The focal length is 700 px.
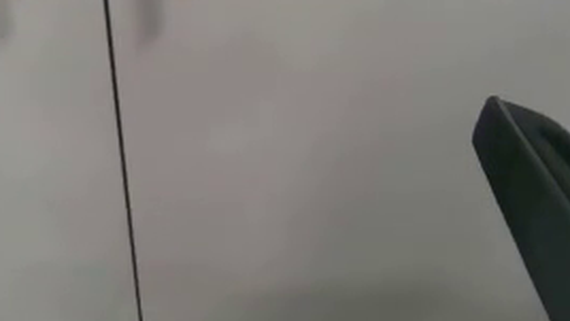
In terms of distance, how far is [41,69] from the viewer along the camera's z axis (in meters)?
0.344

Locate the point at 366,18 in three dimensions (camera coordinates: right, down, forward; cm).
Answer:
(3.9, -7.1, 35.0)

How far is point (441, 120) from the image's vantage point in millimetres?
410

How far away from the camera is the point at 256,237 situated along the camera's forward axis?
18.49 inches

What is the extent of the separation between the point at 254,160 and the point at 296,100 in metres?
0.050

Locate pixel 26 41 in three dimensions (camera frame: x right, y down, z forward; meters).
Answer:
(-0.129, -0.060, 0.330)

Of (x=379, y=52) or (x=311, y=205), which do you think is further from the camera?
(x=311, y=205)

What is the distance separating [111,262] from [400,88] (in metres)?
0.231

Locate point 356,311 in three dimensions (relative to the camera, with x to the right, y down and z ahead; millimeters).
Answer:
(54, 118, 556)

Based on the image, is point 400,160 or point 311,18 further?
point 400,160

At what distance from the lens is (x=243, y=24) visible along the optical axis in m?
0.342

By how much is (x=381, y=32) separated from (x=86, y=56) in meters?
0.151

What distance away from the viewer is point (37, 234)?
441 millimetres

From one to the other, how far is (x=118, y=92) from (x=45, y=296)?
0.694ft

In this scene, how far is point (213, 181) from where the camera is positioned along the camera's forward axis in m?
0.423

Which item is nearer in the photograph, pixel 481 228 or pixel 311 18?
pixel 311 18

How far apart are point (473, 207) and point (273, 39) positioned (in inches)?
7.82

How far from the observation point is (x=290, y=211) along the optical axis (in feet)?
1.485

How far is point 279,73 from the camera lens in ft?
1.208

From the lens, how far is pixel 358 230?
47.6 cm

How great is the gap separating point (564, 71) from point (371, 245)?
0.170m
